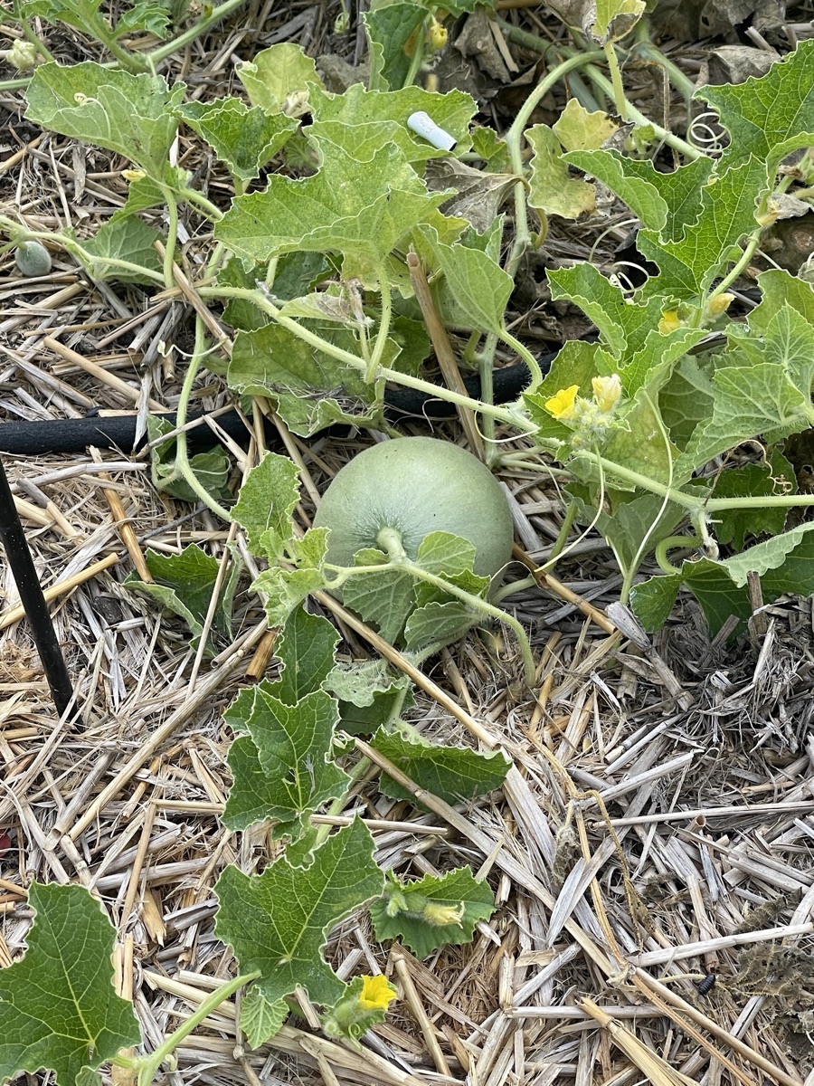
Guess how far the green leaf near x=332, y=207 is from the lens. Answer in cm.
107 cm.
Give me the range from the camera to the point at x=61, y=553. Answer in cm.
122 cm.
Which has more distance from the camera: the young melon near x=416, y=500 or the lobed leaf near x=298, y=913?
The young melon.
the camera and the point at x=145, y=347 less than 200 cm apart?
Yes.
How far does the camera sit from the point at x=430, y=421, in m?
1.29 m.
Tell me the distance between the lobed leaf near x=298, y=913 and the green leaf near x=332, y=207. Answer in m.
0.44 m.
